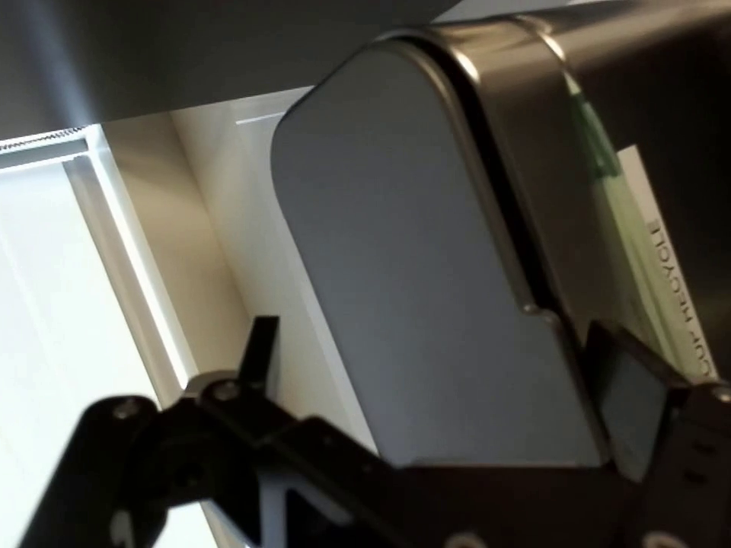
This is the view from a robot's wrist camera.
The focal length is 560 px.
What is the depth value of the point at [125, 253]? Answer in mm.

827 millimeters from the camera.

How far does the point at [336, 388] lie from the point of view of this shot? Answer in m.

I'd estimate 0.730 meters.

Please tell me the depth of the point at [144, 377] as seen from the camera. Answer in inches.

It's roughly 32.6 inches from the lens.

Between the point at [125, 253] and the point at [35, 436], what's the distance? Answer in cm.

It comes to 28.4 centimeters.

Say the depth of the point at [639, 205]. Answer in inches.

I'd estimate 7.4 inches.

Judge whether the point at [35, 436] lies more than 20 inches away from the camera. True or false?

True

